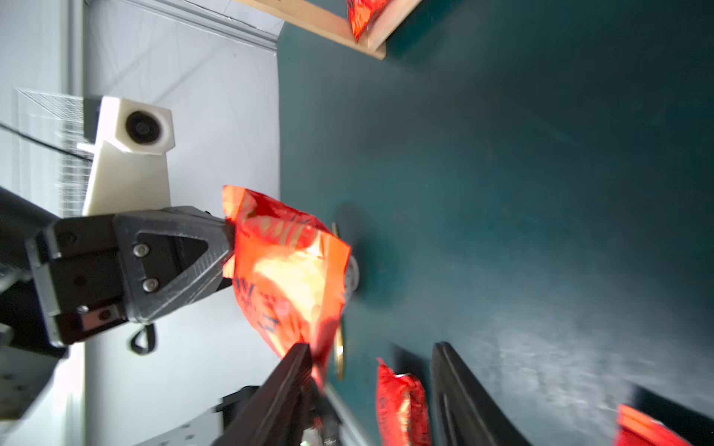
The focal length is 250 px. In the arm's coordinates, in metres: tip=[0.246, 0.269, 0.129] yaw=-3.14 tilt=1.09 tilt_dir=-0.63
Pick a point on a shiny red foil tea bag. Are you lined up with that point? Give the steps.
Shiny red foil tea bag: pixel (286, 269)
Where the gripper would land if lowered vertically: (521, 314)
Offset right in the picture ~ -0.018 m
Offset up in the picture ~ 0.032 m
Picture right, in the arm's axes = (cos(yaw), sin(yaw)) = (cos(-3.14), sin(-3.14)) = (-1.000, -0.002)
Picture up, in the arm's axes = (-sin(yaw), cos(yaw)) = (0.002, -1.000)
Move = offset right * picture right + offset up * picture up = -0.018 * (-1.000, -0.002) + 0.032 * (0.002, -1.000) = (0.018, -0.032) m
Target = tip + move = (0.246, 0.269) + (0.018, -0.032) = (0.264, 0.237) m
Distance to move = sqrt(0.018**2 + (-0.032)**2) = 0.037 m
Lined up (within 0.02 m)? 0.037 >= 0.02, so no
